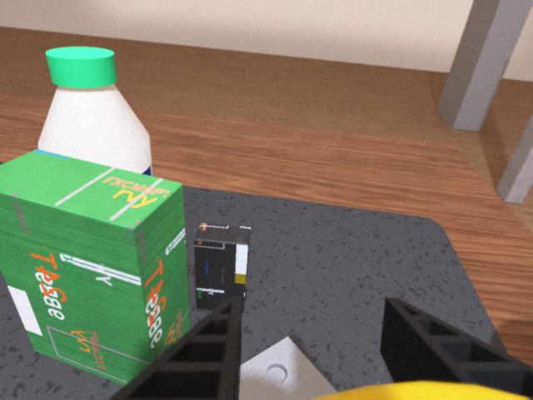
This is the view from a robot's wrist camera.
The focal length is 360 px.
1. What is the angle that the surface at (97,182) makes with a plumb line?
around 90°
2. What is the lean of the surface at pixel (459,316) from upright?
around 90°
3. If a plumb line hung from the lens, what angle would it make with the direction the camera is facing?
around 58°
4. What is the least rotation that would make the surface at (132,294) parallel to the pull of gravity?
around 0°
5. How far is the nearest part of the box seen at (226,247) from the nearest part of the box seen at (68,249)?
around 0.9 inches
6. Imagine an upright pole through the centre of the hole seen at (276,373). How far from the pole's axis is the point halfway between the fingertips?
around 1.7 inches
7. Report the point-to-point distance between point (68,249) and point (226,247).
around 3.3 inches
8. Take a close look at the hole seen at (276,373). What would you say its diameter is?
around 0.4 inches
